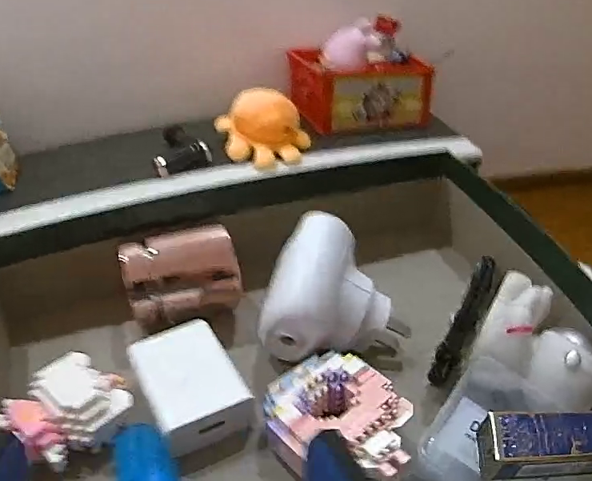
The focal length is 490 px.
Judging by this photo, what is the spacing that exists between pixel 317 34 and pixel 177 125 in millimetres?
454

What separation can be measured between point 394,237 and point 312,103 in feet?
3.051

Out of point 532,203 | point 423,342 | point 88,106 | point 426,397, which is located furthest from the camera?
point 532,203

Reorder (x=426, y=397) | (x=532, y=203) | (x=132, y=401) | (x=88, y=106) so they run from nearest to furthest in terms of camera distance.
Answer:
(x=132, y=401), (x=426, y=397), (x=88, y=106), (x=532, y=203)

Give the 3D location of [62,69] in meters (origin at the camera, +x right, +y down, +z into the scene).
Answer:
(-0.524, -0.427, 1.034)

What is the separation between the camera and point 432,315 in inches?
10.20

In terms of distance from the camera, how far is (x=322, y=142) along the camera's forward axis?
1.125 metres

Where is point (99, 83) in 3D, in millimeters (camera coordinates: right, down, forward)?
(-452, -394, 1091)

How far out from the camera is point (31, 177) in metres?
0.998

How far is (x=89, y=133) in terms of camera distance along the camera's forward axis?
1.147 meters

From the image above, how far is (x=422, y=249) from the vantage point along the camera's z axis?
30.4 cm

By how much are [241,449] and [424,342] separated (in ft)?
0.357

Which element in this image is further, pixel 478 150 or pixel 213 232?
pixel 478 150

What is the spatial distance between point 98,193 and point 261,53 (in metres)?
0.569

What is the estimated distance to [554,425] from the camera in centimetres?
15.2

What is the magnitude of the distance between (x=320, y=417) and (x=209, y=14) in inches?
44.46

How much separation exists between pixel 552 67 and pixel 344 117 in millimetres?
1044

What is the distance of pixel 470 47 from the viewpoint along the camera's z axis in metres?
1.428

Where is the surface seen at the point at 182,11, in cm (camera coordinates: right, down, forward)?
(-23.6, -55.4, 107.4)

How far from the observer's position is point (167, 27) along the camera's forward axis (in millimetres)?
1083

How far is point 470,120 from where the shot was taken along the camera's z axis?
1.585 metres

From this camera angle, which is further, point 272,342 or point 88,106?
point 88,106

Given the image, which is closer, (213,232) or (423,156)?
(213,232)
